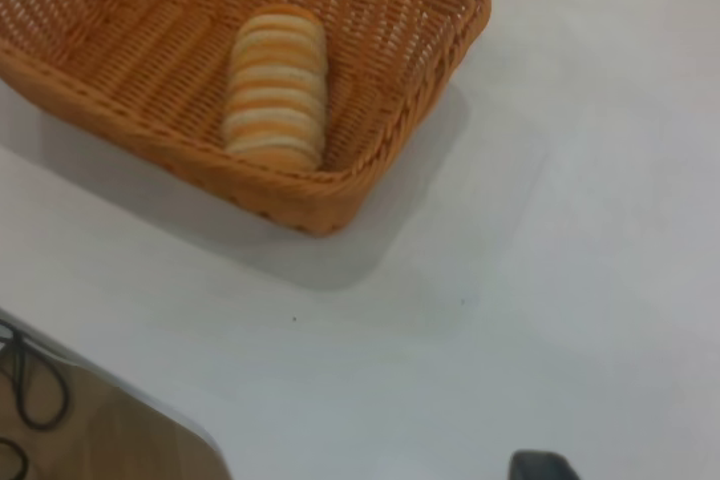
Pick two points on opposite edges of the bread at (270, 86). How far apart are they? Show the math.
True span ≈ 6.0 cm
Endpoints: (228, 84), (325, 90)
Span in pixels = √((325 - 228)² + (90 - 84)²) = 97 px
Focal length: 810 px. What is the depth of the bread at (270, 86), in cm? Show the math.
Depth = focal length · true span / span in pixels = 810 · 6.0 / 97 = 50.1 cm
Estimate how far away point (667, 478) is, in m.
0.438
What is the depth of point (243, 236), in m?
0.504
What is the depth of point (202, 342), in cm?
46.5
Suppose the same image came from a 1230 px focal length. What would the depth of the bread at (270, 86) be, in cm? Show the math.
Depth = focal length · true span / span in pixels = 1230 · 6.0 / 97 = 76.1 cm
